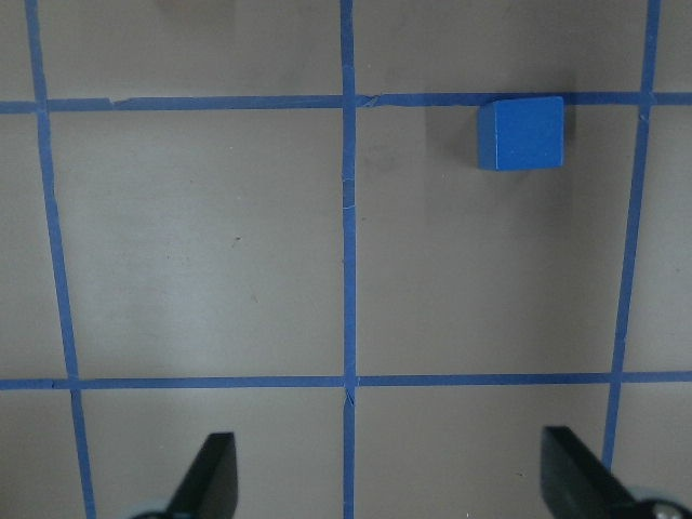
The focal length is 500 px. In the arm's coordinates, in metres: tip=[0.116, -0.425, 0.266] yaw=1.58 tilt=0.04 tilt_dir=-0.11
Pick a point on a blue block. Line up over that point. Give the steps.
Blue block: pixel (520, 130)
Spot straight below the gripper: (365, 283)
Gap right in the picture ≈ 0.111 m
Gap up in the picture ≈ 0.121 m
Picture right, in the arm's axes = (cos(yaw), sin(yaw)) = (cos(1.58), sin(1.58)) = (-0.009, 1.000)
Picture up, in the arm's axes = (-sin(yaw), cos(yaw)) = (-1.000, -0.009)
Move = gap right · picture right + gap up · picture up = 0.111 · (-0.009, 1.000) + 0.121 · (-1.000, -0.009) = (-0.122, 0.110) m
Target = tip + move = (0.116, -0.425) + (-0.122, 0.110) = (-0.006, -0.315) m
Distance to move = √((-0.122)² + 0.110²) = 0.164 m
Lined up to begin with (within 0.02 m)? 0.164 ≥ 0.02, so no
